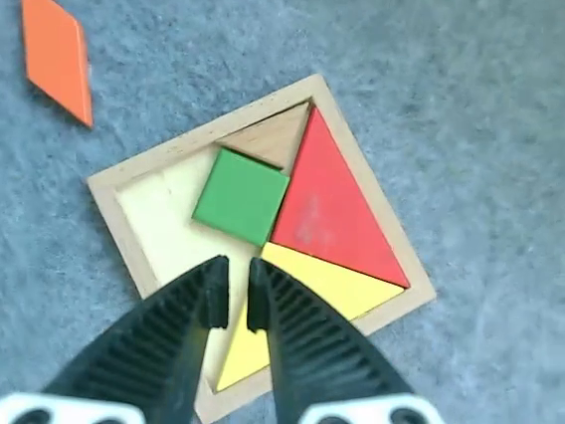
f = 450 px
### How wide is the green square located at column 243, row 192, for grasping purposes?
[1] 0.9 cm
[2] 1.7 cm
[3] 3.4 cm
3

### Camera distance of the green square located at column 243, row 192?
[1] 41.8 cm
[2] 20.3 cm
2

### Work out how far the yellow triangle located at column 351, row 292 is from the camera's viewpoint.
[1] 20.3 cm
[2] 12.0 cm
1

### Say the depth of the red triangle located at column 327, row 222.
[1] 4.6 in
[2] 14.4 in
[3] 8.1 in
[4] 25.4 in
3

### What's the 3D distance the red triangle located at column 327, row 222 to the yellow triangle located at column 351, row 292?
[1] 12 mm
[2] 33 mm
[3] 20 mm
2

